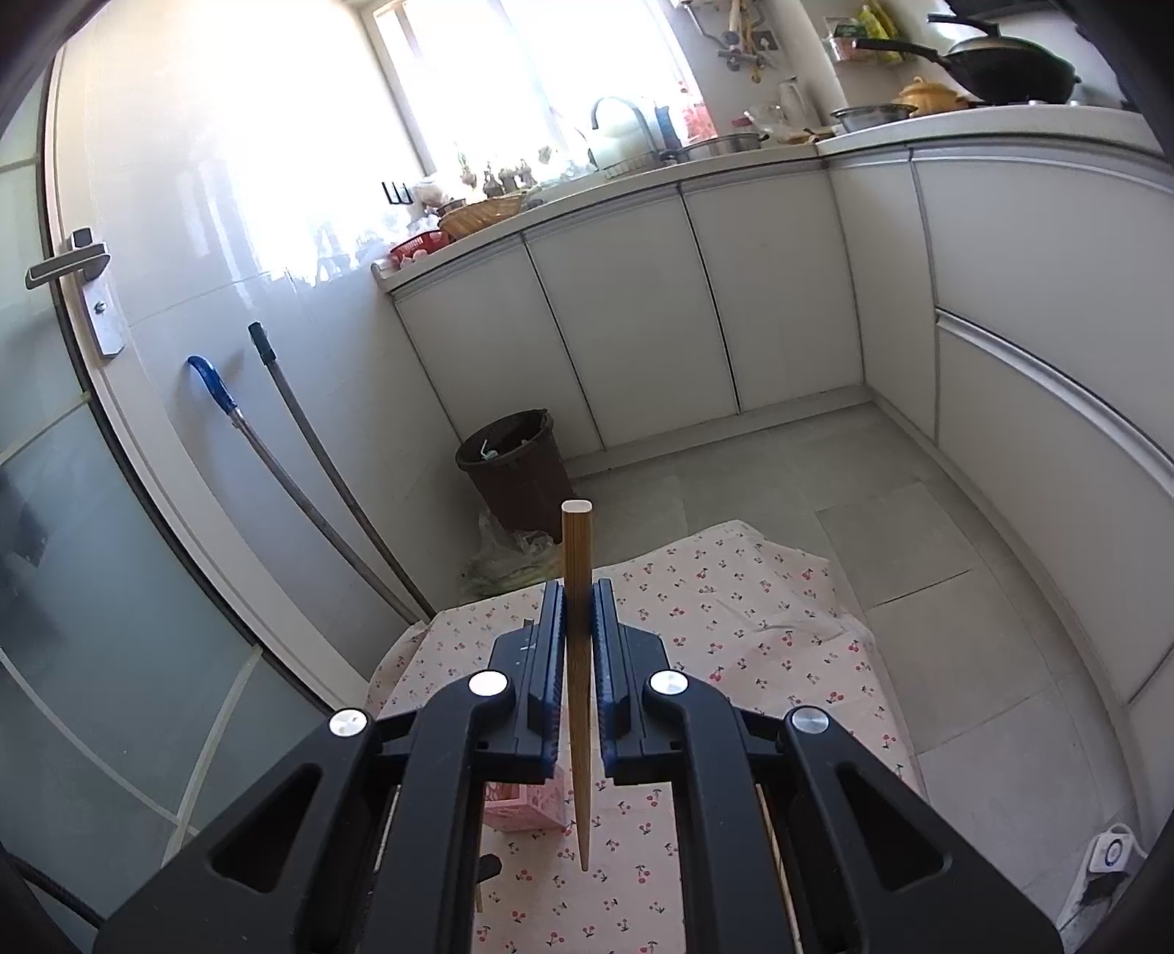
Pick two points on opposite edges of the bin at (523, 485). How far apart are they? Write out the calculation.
True size ≈ 21.9 cm
Edge pixels: (480, 494), (565, 469)
Size in the image = √((565 − 480)² + (494 − 469)²) = 89 px
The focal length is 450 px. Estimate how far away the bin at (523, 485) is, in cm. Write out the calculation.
Distance = focal length × true size ÷ size in the image = 450 × 21.9 ÷ 89 = 110.7 cm
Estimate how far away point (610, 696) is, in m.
0.075
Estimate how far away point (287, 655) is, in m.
0.456
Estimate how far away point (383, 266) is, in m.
1.059
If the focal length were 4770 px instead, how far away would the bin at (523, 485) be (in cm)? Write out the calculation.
Distance = focal length × true size ÷ size in the image = 4770 × 21.9 ÷ 89 = 1173.7 cm
